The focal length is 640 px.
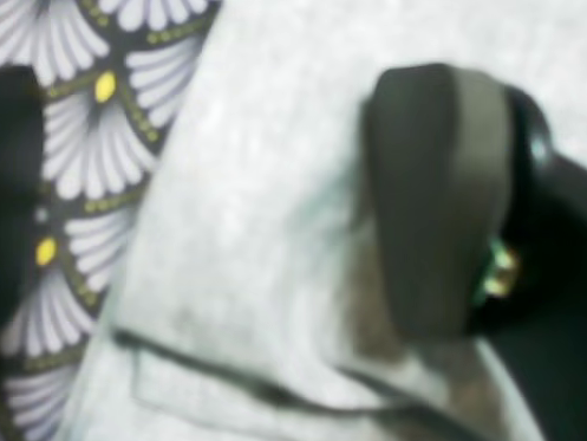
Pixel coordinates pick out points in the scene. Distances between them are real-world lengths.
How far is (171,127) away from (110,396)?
0.063m

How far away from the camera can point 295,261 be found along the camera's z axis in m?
0.124

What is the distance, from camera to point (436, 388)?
122 millimetres

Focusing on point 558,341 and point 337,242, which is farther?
point 337,242

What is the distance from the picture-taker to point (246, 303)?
12.8 cm

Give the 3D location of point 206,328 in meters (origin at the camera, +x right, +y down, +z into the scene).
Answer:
(-0.018, 0.022, 0.134)

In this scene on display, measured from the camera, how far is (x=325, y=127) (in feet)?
0.406

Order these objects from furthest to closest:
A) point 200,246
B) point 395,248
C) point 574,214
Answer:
point 200,246 → point 395,248 → point 574,214

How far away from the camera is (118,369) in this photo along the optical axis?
0.481 feet

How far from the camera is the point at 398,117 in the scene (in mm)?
102

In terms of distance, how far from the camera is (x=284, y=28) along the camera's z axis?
5.09 inches

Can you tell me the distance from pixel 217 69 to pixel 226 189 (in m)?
0.026

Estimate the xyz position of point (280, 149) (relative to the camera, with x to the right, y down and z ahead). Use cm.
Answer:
(-0.3, -1.4, 12.6)

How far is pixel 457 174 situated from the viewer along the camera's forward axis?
84mm

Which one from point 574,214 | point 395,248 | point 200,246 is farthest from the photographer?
point 200,246

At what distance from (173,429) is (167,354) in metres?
0.018

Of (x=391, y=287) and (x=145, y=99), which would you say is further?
(x=145, y=99)

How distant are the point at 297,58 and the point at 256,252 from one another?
0.039 meters

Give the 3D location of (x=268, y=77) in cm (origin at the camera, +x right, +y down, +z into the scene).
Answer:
(-0.5, -2.9, 13.0)

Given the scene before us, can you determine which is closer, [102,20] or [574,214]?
[574,214]

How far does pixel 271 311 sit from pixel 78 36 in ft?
0.238

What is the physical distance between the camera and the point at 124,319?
0.139 m

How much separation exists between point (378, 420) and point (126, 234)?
0.219 feet
